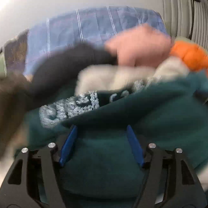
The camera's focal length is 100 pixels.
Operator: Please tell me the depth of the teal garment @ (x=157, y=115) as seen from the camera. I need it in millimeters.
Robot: Depth: 102 mm.
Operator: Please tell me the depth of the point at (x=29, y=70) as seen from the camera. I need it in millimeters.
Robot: Depth: 620 mm.
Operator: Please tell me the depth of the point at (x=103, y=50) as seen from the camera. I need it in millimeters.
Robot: Depth: 207 mm.
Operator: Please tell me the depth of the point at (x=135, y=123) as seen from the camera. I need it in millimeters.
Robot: Depth: 108 mm.
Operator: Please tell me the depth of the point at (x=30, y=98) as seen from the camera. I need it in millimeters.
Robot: Depth: 156 mm.
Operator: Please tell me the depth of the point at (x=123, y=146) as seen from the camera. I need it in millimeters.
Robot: Depth: 90 mm.
